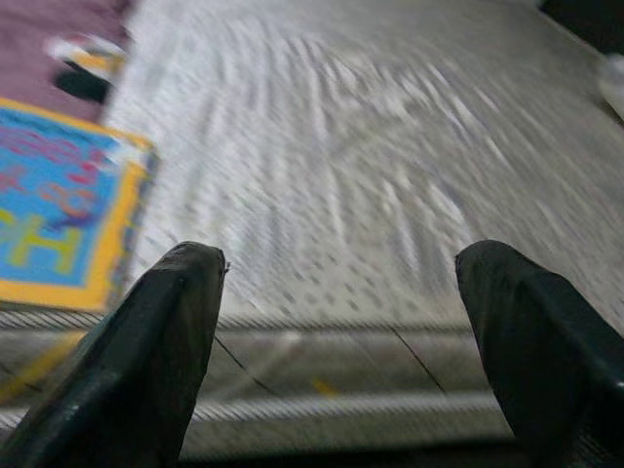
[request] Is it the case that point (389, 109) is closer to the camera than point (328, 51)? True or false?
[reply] true
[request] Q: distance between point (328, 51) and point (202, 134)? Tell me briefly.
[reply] About 35.4 cm, straight-line.
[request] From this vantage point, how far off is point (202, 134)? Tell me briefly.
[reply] It's 43.3 cm away.
